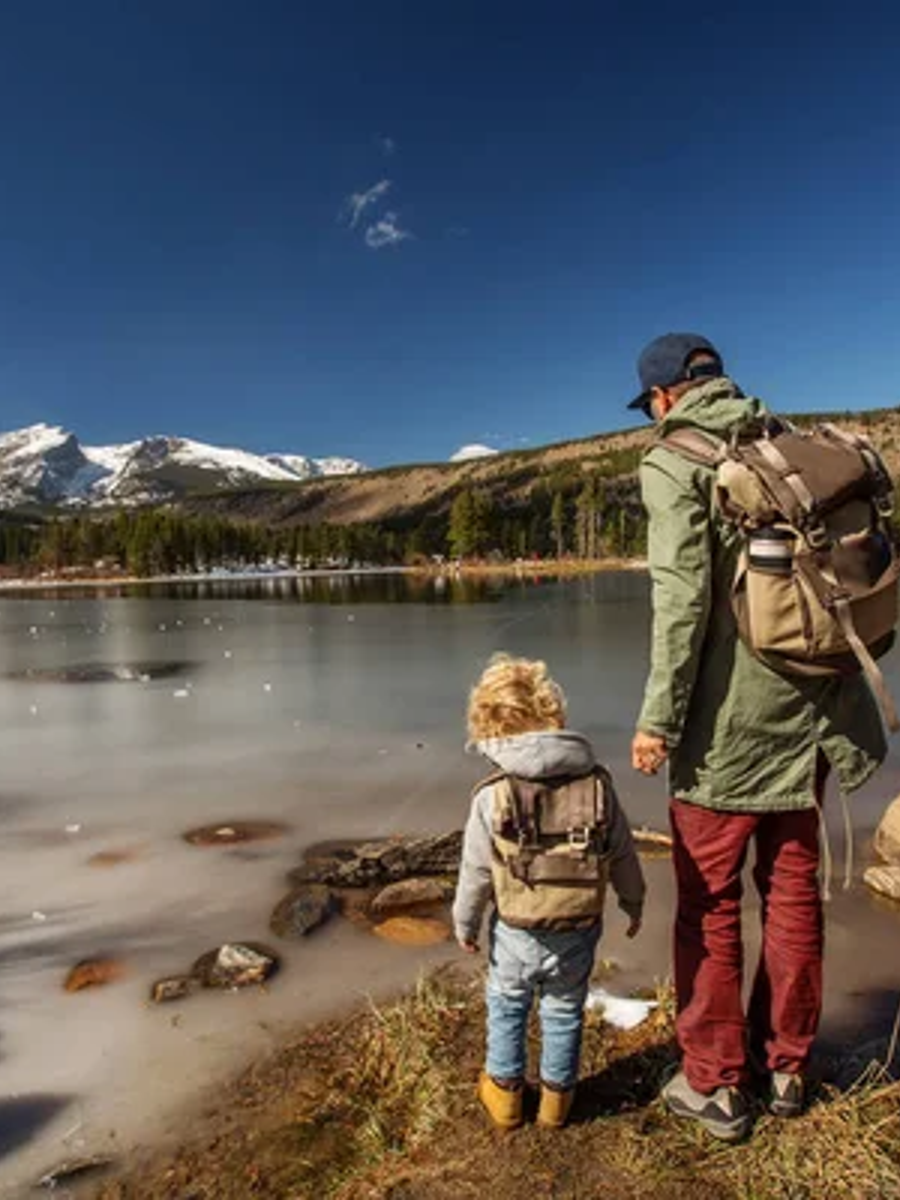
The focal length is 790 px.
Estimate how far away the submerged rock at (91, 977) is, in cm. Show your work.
Endpoints: (62, 981), (120, 966)
Real span: about 37.1 cm
Apparent span = sqrt((120 - 62)^2 + (981 - 966)^2) = 60 px
Distance from the camera = focal length * real span / apparent span = 790 * 37.1 / 60 = 488.5 cm
